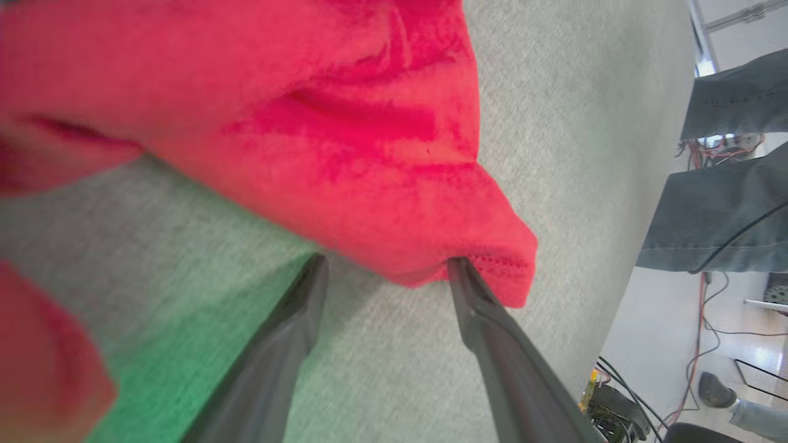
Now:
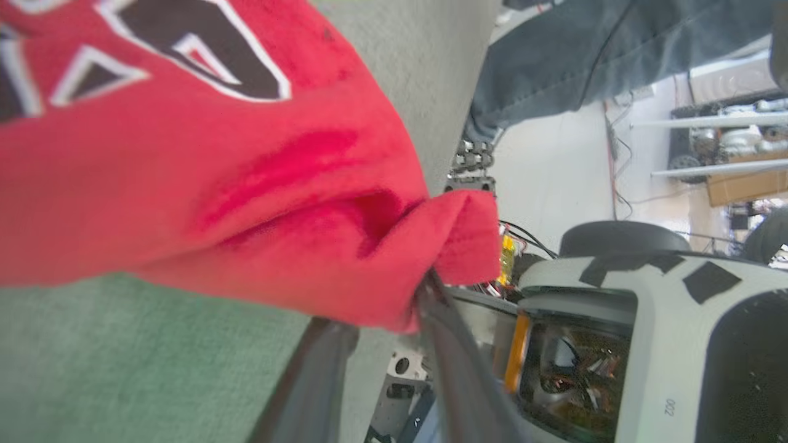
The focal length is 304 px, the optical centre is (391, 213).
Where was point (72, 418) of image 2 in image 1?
out of view
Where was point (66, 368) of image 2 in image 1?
out of view
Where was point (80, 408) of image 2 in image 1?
out of view
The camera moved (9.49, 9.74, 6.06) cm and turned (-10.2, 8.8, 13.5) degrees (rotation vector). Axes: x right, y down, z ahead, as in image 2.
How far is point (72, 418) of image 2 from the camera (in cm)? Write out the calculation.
In image 1: out of view, so can't triangulate
Depth ≈ 9.0 cm
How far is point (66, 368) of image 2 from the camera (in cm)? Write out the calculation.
In image 1: out of view, so can't triangulate
Depth ≈ 8.8 cm
